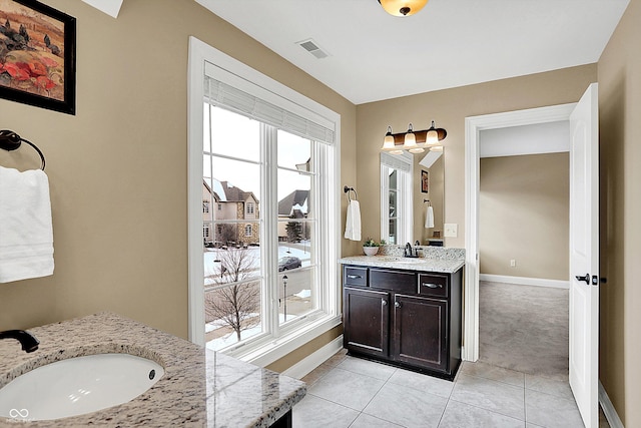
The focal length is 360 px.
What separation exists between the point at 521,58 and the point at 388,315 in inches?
89.0

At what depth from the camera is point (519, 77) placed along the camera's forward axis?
3.02m

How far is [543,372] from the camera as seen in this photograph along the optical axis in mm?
2920

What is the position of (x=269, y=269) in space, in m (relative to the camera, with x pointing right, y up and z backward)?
(-0.37, -0.41, -2.63)

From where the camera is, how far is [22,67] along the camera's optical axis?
4.25 feet

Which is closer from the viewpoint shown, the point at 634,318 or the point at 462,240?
the point at 634,318

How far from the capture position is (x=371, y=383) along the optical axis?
274 cm

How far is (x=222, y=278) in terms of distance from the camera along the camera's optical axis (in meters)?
2.31

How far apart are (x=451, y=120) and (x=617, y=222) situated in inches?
62.0

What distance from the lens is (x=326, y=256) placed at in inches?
133

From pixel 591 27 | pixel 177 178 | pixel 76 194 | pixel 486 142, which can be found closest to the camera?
pixel 76 194

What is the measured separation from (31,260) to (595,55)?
11.7 ft

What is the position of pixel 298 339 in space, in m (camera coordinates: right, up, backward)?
(-0.17, -0.98, -2.79)

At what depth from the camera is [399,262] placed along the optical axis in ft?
10.4

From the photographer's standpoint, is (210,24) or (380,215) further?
(380,215)

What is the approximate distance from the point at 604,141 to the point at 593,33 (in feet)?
2.33

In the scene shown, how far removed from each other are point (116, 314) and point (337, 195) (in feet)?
7.28

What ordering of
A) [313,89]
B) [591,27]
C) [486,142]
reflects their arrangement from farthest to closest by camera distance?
1. [486,142]
2. [313,89]
3. [591,27]

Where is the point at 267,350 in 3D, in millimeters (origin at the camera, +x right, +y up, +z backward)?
(-365, -947, -2475)

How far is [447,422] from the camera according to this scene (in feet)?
7.34

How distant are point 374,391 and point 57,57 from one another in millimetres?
2679

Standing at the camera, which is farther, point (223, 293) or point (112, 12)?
point (223, 293)

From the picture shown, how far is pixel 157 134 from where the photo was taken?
70.4 inches
